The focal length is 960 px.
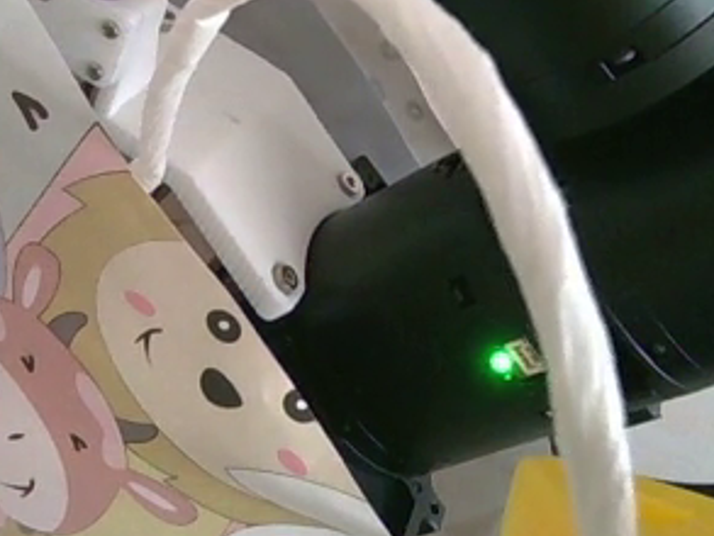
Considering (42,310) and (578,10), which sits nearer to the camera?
(578,10)

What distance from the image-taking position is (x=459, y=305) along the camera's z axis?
0.157 metres

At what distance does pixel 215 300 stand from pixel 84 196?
0.081 ft

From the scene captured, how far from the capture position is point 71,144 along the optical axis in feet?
0.434

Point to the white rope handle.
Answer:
(491,183)

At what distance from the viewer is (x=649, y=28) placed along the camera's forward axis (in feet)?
0.406

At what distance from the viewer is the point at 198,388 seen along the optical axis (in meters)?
0.148

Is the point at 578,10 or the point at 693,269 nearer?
the point at 578,10

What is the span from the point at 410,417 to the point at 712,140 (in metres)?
0.066

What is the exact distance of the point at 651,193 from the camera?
0.473ft

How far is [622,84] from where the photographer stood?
12.8 centimetres

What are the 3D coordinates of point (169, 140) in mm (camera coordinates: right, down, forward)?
(-27, -18, 133)

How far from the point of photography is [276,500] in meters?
0.155

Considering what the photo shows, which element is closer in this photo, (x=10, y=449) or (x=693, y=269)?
(x=693, y=269)

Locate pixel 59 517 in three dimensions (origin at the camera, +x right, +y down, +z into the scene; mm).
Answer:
(-55, 46, 173)

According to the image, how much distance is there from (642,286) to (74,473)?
0.098m

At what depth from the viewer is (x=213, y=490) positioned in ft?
0.517

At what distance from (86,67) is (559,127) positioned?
6.6cm
